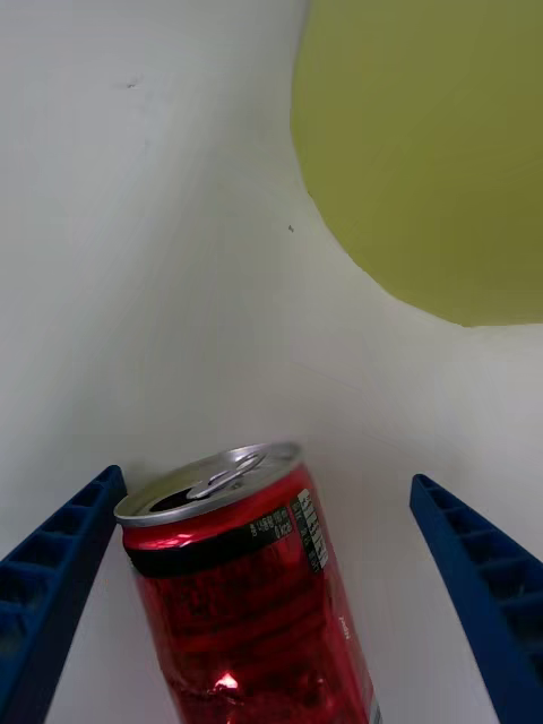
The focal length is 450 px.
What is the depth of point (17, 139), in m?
0.139
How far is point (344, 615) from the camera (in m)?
0.112
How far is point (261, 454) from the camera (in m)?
0.145
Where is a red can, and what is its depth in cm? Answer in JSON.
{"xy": [244, 600], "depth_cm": 9.5}
